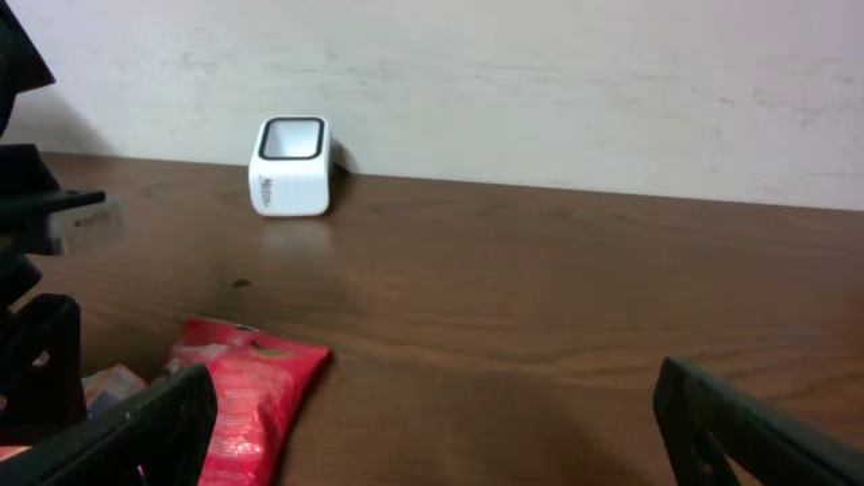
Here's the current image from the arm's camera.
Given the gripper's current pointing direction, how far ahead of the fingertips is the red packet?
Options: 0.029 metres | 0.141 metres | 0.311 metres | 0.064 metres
0.141 metres
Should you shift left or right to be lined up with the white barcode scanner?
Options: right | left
left
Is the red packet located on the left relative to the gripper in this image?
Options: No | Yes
Yes
